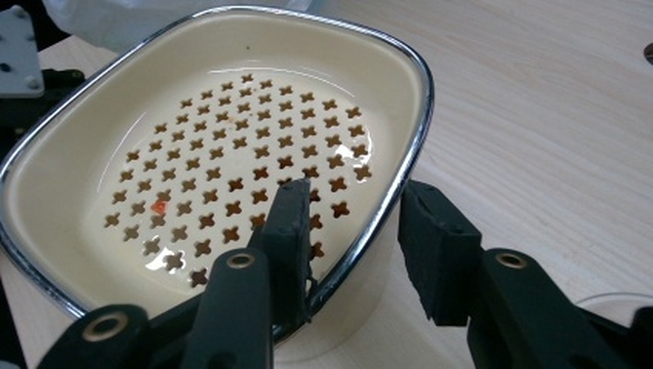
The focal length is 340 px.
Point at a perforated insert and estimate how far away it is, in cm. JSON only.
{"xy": [254, 134], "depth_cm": 16.4}
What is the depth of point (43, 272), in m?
0.095
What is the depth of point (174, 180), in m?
0.152
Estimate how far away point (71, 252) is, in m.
0.118
